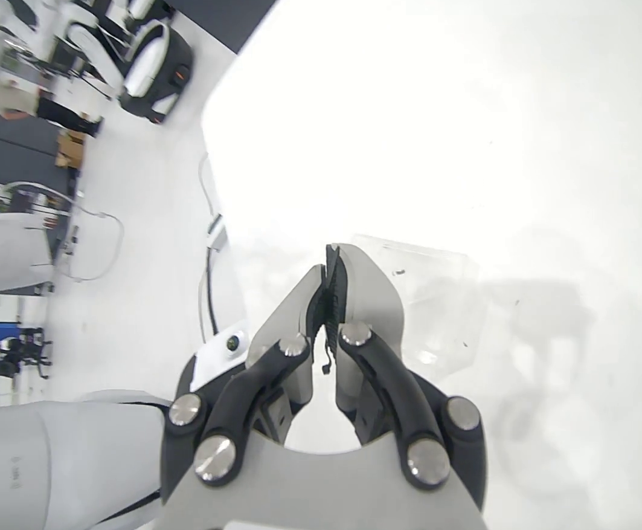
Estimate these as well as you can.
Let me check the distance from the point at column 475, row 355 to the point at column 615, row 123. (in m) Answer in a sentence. A string stretched from the point at column 475, row 355 to the point at column 615, row 123 would measure 0.180 meters.
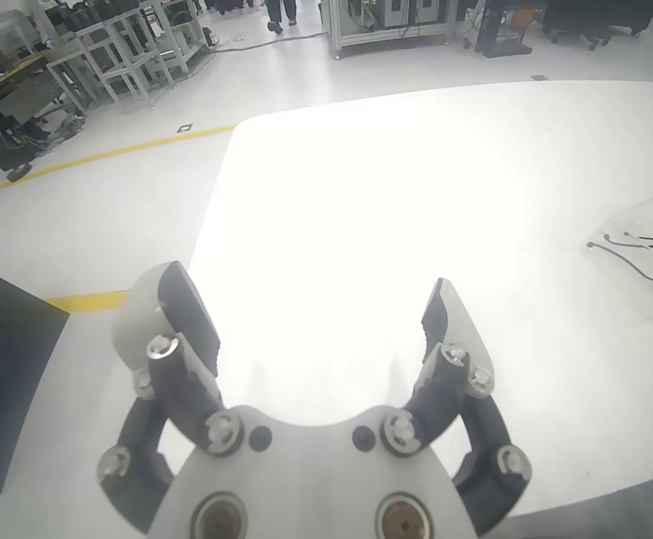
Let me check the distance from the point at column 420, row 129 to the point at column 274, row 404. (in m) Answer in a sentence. A string stretched from the point at column 420, row 129 to the point at column 274, row 404 would measure 0.432 meters.
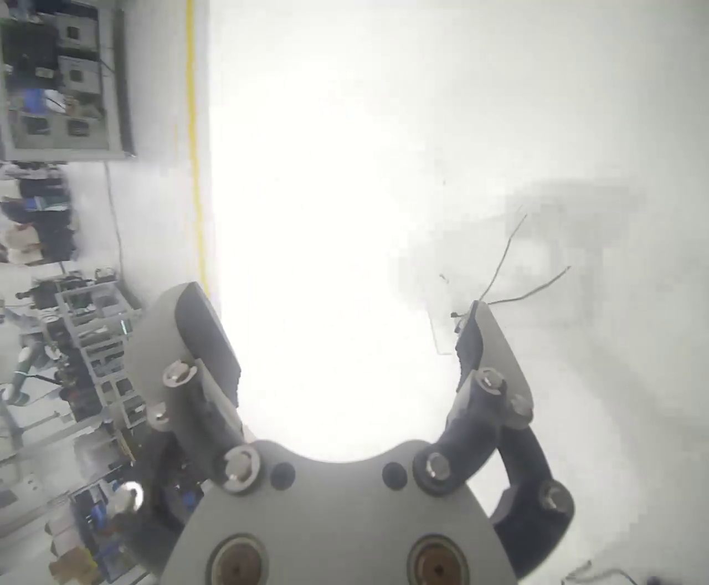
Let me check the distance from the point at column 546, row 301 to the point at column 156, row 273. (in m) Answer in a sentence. A string stretched from the point at column 546, row 301 to the point at column 156, row 273 would measure 3.430 meters.
